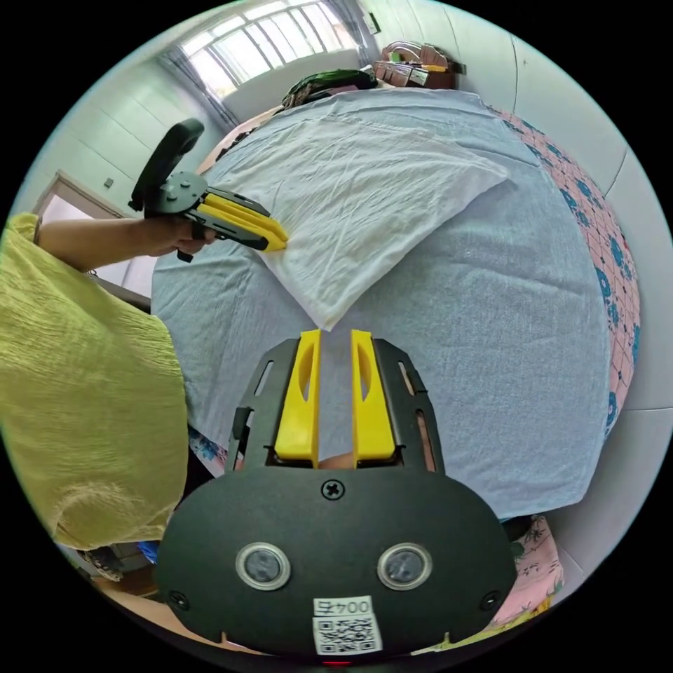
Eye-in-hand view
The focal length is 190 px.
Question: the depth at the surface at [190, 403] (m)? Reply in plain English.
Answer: The distance from the camera to the surface at [190, 403] is 0.300m.

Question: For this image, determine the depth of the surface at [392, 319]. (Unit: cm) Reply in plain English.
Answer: The camera is separated from the surface at [392, 319] by 22.1cm.

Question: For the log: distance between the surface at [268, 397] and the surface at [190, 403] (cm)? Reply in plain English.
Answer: The segment joining the surface at [268, 397] and the surface at [190, 403] has a length of 34.9cm.

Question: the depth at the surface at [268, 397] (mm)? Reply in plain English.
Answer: The estimated depth of the surface at [268, 397] from the camera is 78mm.

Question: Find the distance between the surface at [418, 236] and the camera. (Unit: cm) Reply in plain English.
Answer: Along the camera's viewing axis, the surface at [418, 236] is 21.4cm out.

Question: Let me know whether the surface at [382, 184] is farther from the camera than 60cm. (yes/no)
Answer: no

